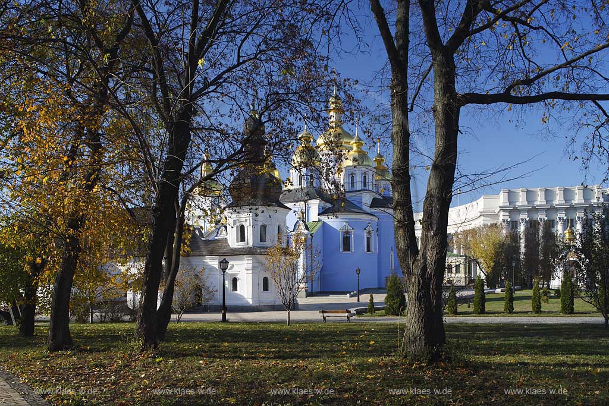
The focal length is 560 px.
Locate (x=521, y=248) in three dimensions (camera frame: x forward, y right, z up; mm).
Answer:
(58219, 22631, -4719)

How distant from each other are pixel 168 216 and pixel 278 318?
1929 cm

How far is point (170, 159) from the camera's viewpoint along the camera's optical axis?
10.6 m

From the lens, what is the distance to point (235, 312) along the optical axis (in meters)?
37.0

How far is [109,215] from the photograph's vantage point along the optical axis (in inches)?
482

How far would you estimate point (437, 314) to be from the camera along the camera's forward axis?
7863 millimetres

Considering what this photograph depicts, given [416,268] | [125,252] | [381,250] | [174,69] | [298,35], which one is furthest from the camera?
[381,250]

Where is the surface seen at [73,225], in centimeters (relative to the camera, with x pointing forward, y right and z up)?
(1162, -481, -47)

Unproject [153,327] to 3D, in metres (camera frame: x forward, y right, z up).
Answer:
(10.14, -2.74, -2.27)

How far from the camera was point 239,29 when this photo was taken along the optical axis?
11.5m

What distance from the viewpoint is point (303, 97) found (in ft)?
35.5

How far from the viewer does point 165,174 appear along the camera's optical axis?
10453 mm

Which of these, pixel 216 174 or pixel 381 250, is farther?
pixel 381 250

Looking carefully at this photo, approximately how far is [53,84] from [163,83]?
2.01 m

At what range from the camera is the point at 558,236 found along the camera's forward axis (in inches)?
2140

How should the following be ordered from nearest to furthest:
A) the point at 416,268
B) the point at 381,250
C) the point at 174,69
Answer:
the point at 416,268, the point at 174,69, the point at 381,250

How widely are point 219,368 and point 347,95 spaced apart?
205 inches

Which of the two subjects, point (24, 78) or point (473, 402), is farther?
point (24, 78)

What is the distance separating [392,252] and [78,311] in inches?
1588

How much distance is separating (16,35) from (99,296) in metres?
16.0

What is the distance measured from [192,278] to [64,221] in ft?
59.3

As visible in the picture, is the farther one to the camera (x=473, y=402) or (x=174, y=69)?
(x=174, y=69)

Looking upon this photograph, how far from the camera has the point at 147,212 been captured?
1473 centimetres
